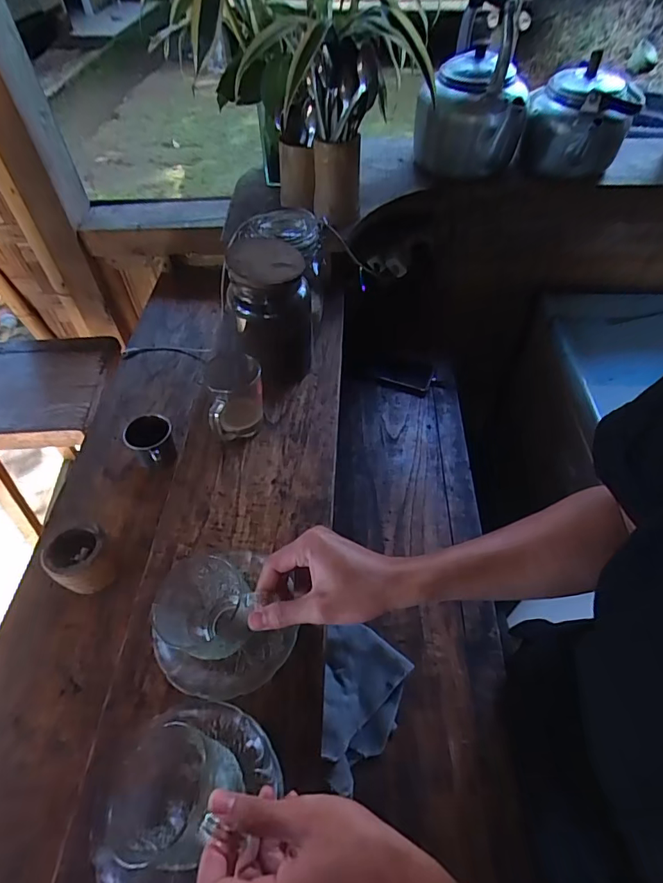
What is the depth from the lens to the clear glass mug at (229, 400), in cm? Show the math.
Opposite edges: (243, 354), (248, 437)
Real size across the view ≈ 10.2 cm
Size in the image = √((248 − 243)² + (437 − 354)²) = 83 px
Focal length ≈ 470 px
Depth = focal length × real size ÷ size in the image = 470 × 10.2 ÷ 83 = 57.8 cm
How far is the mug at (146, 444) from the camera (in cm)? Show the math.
Opposite edges: (122, 441), (173, 441)
Real size across the view ≈ 8.2 cm
Size in the image = 173 − 122 = 51 px
Depth = focal length × real size ÷ size in the image = 470 × 8.2 ÷ 51 = 75.6 cm
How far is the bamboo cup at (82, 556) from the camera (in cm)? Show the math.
Opposite edges: (40, 560), (114, 560)
Real size across the view ≈ 10.0 cm
Size in the image = 114 − 40 = 74 px
Depth = focal length × real size ÷ size in the image = 470 × 10.0 ÷ 74 = 63.5 cm
